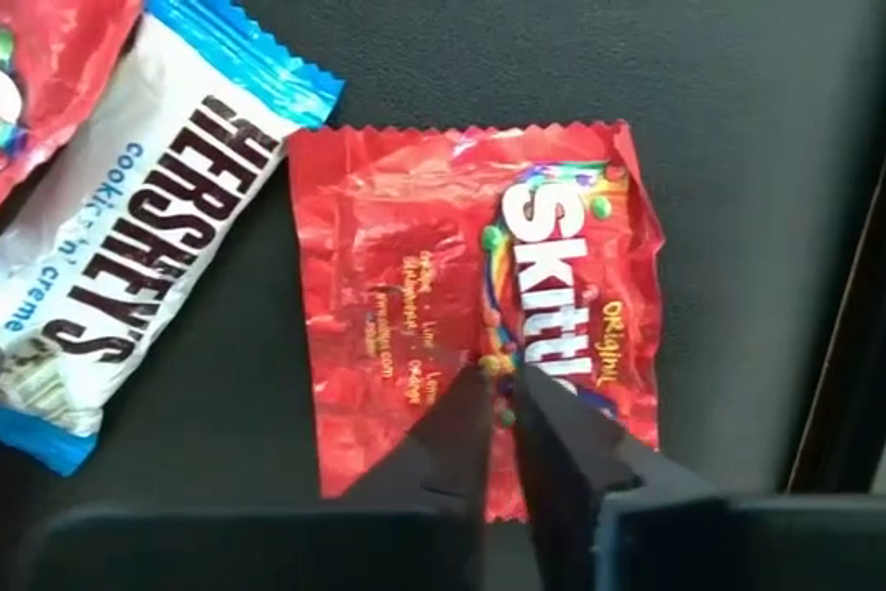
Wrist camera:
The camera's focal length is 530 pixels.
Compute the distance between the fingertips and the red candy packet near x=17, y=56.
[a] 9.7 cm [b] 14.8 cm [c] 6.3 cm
a
